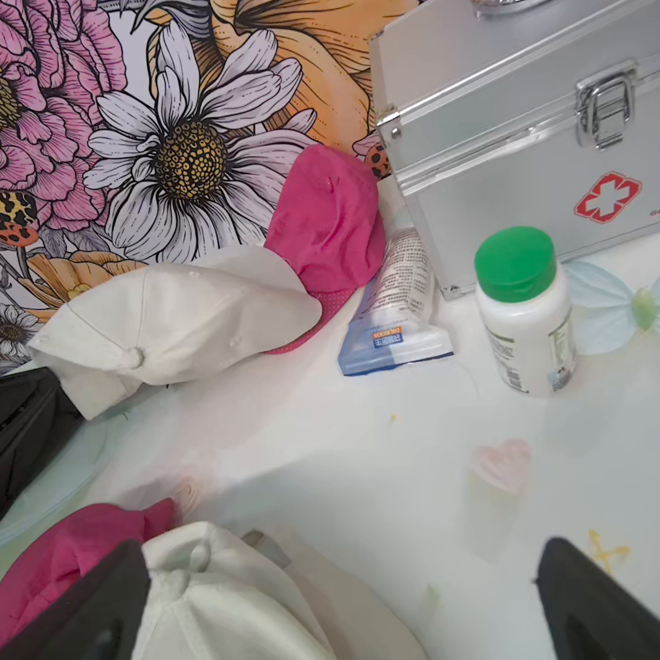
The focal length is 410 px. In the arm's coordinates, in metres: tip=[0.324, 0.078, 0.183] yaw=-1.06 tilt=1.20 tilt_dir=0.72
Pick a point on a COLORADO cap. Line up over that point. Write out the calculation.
COLORADO cap: pixel (211, 601)
Where the gripper would land: (496, 625)
Gap right in the picture ≈ -0.114 m
Gap up in the picture ≈ 0.005 m
Picture right, in the arm's axes = (cos(yaw), sin(yaw)) = (cos(-1.06), sin(-1.06)) = (0.489, -0.872)
Picture up, in the arm's axes = (-sin(yaw), cos(yaw)) = (0.872, 0.489)
Move = gap right · picture right + gap up · picture up = -0.114 · (0.489, -0.872) + 0.005 · (0.872, 0.489) = (-0.051, 0.102) m
Goal = tip + move = (0.324, 0.078) + (-0.051, 0.102) = (0.273, 0.180) m
Distance to move = √((-0.051)² + 0.102²) = 0.114 m
Lined up before moving (within 0.02 m)? 0.114 ≥ 0.02, so no
